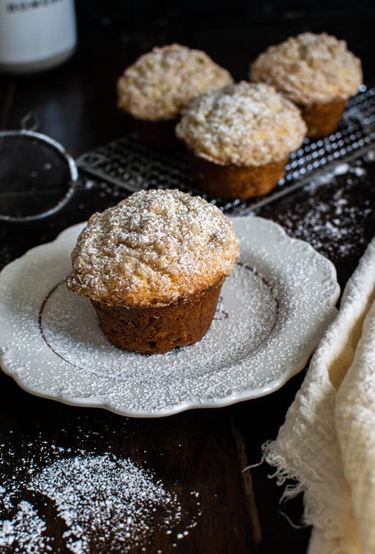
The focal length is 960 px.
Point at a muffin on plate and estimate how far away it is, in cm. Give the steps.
Pixel: (155, 268)
Opposite edges: (104, 331), (208, 203)
Apparent span = sqrt((208 - 104)^2 + (331 - 203)^2) = 165 px
True span: about 8.2 cm
Depth = focal length * true span / apparent span = 960 * 8.2 / 165 = 47.7 cm
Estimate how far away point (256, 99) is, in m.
0.623
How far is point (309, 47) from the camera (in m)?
0.699
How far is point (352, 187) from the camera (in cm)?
66.1
